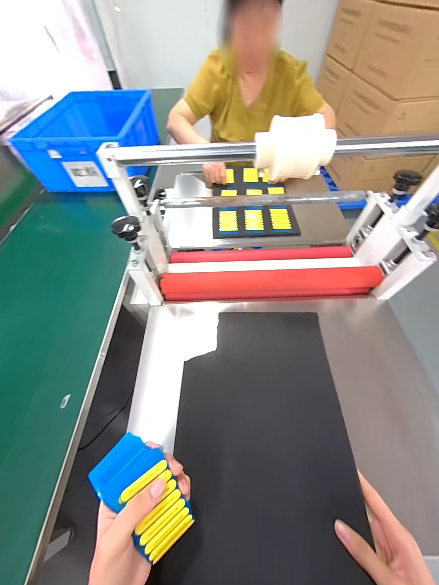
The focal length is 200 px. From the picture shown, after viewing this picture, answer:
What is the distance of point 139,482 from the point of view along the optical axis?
9.15 inches

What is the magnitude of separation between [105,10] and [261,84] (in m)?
1.791

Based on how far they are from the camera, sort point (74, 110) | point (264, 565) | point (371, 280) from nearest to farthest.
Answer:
point (264, 565) < point (371, 280) < point (74, 110)

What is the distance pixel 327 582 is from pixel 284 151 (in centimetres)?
54.0

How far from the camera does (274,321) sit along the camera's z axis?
41.6cm

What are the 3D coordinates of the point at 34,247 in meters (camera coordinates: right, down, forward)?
(-0.549, -0.133, 0.608)

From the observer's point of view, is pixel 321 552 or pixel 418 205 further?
pixel 418 205

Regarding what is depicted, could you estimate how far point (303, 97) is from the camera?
0.757m

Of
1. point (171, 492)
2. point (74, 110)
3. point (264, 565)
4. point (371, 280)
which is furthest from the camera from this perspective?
point (74, 110)

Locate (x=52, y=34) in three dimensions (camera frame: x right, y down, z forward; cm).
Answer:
(-133.8, -206.8, 163.9)

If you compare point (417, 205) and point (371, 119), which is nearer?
point (417, 205)

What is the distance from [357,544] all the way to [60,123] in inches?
47.53

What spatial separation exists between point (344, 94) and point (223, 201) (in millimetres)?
1862

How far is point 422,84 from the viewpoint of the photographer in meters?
1.084

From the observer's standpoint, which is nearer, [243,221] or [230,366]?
[230,366]

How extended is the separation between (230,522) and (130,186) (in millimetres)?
548

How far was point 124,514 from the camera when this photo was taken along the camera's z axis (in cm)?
21.4

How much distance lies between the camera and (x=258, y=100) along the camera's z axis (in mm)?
788

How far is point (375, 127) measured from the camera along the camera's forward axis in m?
1.331

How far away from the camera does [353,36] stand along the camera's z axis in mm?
1390

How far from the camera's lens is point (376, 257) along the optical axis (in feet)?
1.603

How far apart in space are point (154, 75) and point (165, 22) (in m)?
0.369

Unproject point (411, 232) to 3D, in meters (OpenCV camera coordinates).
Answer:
(0.382, -0.119, 0.408)
